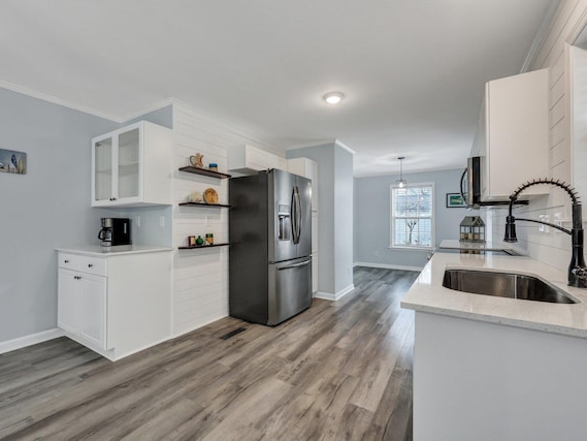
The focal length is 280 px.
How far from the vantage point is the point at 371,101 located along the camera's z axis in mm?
3059

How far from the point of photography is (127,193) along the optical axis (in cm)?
286

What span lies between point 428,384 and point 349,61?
229cm

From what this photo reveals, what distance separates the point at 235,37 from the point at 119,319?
2.52 metres

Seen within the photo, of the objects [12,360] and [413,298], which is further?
[12,360]

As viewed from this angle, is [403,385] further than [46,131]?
No

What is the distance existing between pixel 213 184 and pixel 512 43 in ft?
10.0

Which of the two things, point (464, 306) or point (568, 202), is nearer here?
point (464, 306)

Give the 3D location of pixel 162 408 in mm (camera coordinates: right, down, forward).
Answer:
(-870, 1243, 1805)

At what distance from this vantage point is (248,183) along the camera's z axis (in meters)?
3.44

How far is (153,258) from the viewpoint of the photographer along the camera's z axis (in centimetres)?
274

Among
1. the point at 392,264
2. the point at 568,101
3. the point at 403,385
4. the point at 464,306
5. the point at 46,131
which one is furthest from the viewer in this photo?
the point at 392,264

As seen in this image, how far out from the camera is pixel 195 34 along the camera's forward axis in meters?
1.94

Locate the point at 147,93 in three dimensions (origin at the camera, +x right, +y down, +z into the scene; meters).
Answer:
(-1.50, -1.30, 2.79)

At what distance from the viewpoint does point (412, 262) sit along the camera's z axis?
7040 mm

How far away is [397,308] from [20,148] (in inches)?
189

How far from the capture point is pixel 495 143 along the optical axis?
1853 millimetres

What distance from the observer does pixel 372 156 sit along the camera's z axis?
552cm

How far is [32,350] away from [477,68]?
4.81m

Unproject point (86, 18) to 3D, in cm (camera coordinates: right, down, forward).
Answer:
(-135, -131, 175)

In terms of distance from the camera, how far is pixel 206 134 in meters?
3.33

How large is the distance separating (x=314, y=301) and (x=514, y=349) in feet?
11.6

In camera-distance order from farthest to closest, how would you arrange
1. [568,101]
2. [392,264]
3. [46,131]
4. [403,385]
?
[392,264]
[46,131]
[403,385]
[568,101]
